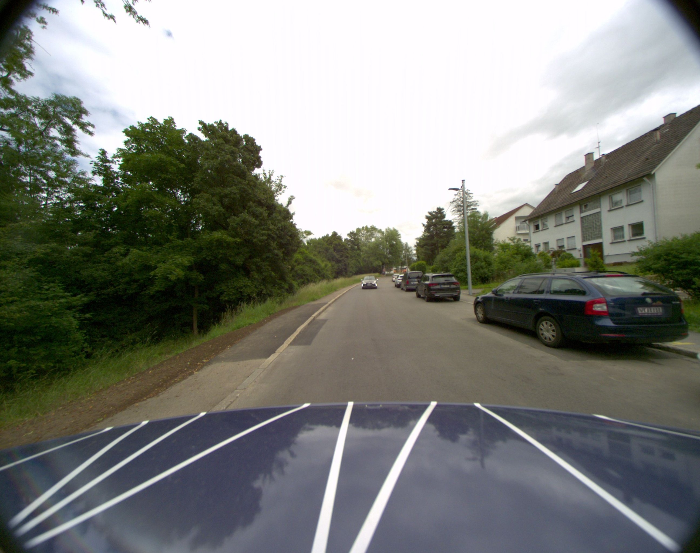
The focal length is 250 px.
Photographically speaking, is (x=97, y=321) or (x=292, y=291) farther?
(x=292, y=291)

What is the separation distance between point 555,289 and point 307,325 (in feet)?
49.6

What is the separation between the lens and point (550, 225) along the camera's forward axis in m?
28.2

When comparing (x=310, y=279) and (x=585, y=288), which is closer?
(x=585, y=288)

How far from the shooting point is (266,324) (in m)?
9.24

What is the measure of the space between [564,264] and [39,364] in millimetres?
31493

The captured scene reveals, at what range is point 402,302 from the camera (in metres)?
18.2

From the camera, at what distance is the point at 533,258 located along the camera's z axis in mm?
28592

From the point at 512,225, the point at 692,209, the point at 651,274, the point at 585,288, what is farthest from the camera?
the point at 512,225

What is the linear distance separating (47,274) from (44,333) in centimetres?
823

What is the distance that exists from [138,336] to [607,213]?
35674 millimetres

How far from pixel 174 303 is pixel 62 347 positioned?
7.75 meters

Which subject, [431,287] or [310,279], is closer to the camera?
[431,287]

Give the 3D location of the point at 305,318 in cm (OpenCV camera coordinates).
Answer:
(-181, 154, 961)

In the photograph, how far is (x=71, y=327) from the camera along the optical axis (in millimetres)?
8536

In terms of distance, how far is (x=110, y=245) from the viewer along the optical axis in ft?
45.8

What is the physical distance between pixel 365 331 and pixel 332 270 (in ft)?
104

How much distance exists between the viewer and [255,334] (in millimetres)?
7800

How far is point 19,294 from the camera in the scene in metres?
8.18

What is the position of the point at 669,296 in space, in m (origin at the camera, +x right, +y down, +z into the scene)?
(10.12, 0.55, 7.81)

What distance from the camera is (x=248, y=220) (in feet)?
41.5

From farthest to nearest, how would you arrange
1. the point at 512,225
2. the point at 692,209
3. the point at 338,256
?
the point at 338,256, the point at 512,225, the point at 692,209

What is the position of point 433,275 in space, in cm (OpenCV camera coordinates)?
(1741, -75, 5201)
